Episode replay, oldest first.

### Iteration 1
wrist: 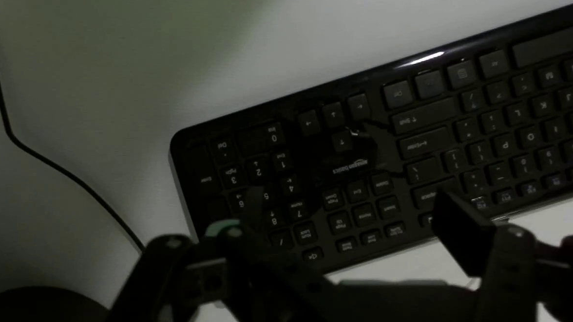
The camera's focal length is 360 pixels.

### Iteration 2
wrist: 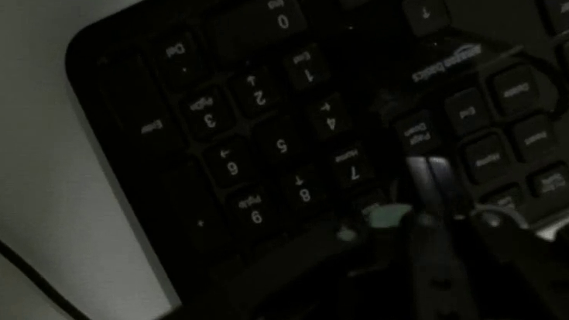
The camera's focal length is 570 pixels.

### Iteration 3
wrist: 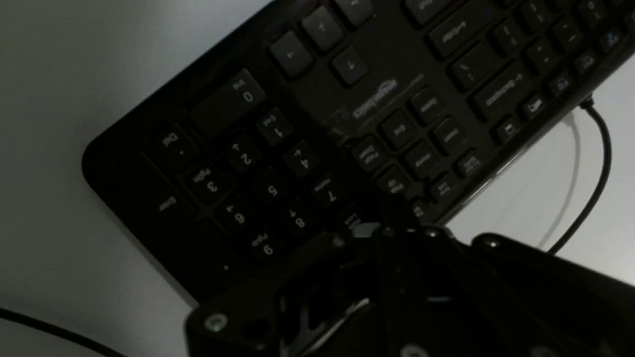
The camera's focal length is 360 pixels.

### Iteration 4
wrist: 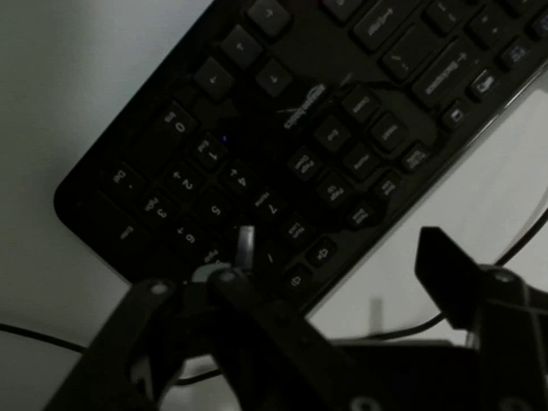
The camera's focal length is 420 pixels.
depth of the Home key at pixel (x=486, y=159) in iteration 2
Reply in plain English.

The distance between the lens and the Home key at pixel (x=486, y=159) in iteration 2 is 7.9 inches.

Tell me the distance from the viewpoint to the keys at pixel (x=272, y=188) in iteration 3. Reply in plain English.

The z-distance from the camera to the keys at pixel (x=272, y=188) in iteration 3 is 6.5 inches.

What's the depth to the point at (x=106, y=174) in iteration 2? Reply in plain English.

The distance between the camera and the point at (x=106, y=174) in iteration 2 comes out to 8.7 inches.

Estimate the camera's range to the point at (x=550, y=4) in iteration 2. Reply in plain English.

The depth at the point at (x=550, y=4) in iteration 2 is 7.5 inches.

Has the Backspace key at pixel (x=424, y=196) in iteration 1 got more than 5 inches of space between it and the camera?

Yep.

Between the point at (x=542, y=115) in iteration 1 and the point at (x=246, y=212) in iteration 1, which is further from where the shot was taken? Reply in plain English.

Of the point at (x=246, y=212) in iteration 1 and the point at (x=542, y=115) in iteration 1, the more remote from the camera is the point at (x=542, y=115) in iteration 1.

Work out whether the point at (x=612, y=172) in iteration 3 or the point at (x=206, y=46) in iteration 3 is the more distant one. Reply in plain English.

Of the point at (x=612, y=172) in iteration 3 and the point at (x=206, y=46) in iteration 3, the more remote from the camera is the point at (x=612, y=172) in iteration 3.

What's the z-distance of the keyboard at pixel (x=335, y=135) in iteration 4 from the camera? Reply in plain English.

The keyboard at pixel (x=335, y=135) in iteration 4 has a depth from the camera of 7.8 inches.

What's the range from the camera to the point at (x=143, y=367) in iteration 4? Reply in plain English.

The z-distance from the camera to the point at (x=143, y=367) in iteration 4 is 3.5 inches.

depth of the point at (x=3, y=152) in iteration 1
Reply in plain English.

The distance from the camera to the point at (x=3, y=152) in iteration 1 is 10.6 inches.

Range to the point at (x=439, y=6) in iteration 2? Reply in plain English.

Seen from the camera, the point at (x=439, y=6) in iteration 2 lies at a depth of 7.5 inches.

